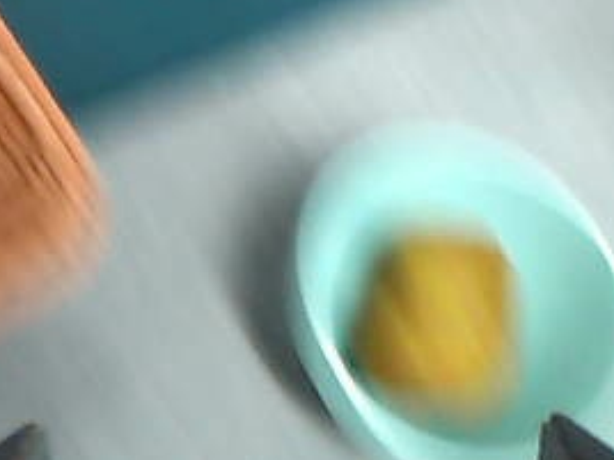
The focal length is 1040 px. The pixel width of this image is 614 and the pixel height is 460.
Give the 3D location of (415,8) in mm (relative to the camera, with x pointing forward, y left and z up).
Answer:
(462, -49, 99)

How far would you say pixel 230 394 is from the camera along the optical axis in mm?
356

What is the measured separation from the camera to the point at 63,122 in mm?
304

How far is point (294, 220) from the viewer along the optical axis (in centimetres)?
39.4

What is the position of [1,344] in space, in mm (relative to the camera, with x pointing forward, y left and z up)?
(334, 98, -37)

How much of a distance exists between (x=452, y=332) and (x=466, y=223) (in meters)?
0.063

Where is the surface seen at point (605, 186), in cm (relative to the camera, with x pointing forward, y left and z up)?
(45.8, -13.1, 1.9)

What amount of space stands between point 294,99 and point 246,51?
0.027 m

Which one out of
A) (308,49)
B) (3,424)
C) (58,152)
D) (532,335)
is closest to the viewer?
(58,152)

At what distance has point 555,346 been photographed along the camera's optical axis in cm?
38.0

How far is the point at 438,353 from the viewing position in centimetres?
34.3

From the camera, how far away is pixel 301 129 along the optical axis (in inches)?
16.21

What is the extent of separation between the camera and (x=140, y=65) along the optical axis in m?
0.394

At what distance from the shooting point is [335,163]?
0.411 meters

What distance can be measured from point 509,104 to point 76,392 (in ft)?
0.758

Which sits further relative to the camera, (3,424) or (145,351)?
(145,351)

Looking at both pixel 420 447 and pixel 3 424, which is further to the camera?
pixel 420 447

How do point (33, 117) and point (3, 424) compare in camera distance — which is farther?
point (3, 424)

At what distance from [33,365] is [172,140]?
0.101 metres

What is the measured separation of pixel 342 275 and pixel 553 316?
8.1 cm

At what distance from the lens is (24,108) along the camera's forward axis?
301mm

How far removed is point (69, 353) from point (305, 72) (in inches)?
6.11

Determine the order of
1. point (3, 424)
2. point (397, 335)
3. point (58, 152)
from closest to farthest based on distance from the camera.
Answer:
point (58, 152), point (3, 424), point (397, 335)
